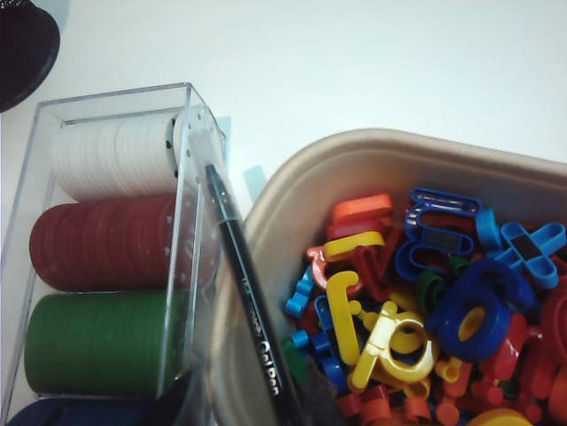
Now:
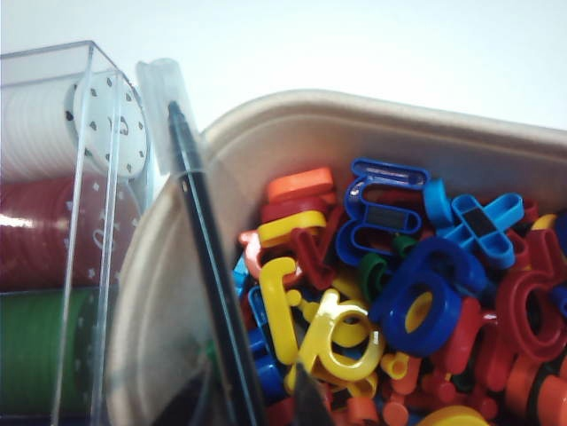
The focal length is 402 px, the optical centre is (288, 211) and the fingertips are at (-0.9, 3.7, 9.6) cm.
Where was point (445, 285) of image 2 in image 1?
[497, 301]
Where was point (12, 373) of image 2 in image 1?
[121, 356]
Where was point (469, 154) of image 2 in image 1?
[518, 188]
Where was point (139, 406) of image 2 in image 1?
[231, 386]
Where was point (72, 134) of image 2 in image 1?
[170, 160]
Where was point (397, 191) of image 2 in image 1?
[451, 217]
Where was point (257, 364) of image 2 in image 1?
[324, 363]
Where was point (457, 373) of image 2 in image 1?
[505, 379]
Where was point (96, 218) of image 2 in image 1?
[187, 231]
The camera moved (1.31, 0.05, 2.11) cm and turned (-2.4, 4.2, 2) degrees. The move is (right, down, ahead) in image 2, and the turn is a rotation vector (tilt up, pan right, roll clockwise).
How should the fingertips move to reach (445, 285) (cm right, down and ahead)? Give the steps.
Match in image 1: (497, 301)
Lens distortion: small
Corrected for the turn = (497, 301) rotated by (2.4, -4.2, -2) degrees = (462, 274)
Shift in x = 462 - 445 = 17 px
Pixels from centre = 462 - 288 = 174 px
Depth = (focal length * move right - pixels from centre * move ahead) / shift = (402 * 1.31 - 174 * 2.11) / 17 = (526.62 - 367.14) / 17 = 159.48 / 17 = 9.4 cm
Right of the camera = (x - centre x) * depth / focal length = (445 - 288) * 9.4 / 402 = 3.7 cm
Down from the camera = (y - centre y) * depth / focal length = (285 - 211) * 9.4 / 402 = 1.7 cm
Offset = (right, down, depth) - fingertips = (3.7, 1.7, 9.4) - (-0.9, 3.7, 9.6) = (4.6, -2.0, -0.2) cm
Between the fingers? no
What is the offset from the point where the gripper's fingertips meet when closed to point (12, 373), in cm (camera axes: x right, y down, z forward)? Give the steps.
Match in image 1: (121, 356)
Lens distortion: small
Corrected for the turn = (121, 356) rotated by (2.4, -4.2, -2) degrees = (93, 348)
Shift in x = 93 - 12 = 81 px
Pixels from centre = 93 - 288 = -195 px
Depth = (focal length * move right - pixels from centre * move ahead) / shift = (402 * 1.31 - (-195) * 2.11) / 81 = (526.62 - (-411.45)) / 81 = 938.07 / 81 = 11.6 cm
Right of the camera = (x - centre x) * depth / focal length = (12 - 288) * 11.6 / 402 = -8.0 cm
Down from the camera = (y - centre y) * depth / focal length = (373 - 211) * 11.6 / 402 = 4.7 cm
Offset = (right, down, depth) - fingertips = (-8.0, 4.7, 11.6) - (-0.9, 3.7, 9.6) = (-7.1, 1.0, 2.0) cm
Between the fingers? no
